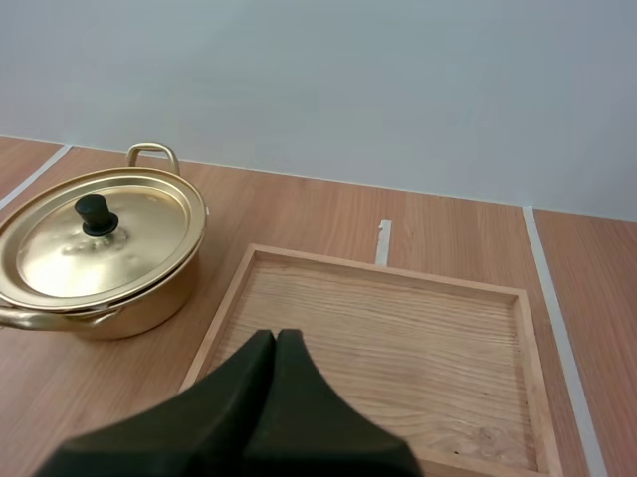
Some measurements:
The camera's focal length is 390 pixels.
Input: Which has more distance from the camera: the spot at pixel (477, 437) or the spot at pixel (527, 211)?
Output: The spot at pixel (527, 211).
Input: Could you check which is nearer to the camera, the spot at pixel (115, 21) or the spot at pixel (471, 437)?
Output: The spot at pixel (471, 437).
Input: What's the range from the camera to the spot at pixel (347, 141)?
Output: 0.449 m.
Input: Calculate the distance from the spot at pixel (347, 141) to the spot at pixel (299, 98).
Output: 0.073 m.
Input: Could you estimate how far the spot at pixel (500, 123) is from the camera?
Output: 0.397 m.
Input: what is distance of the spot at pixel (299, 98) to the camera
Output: 0.423 m.
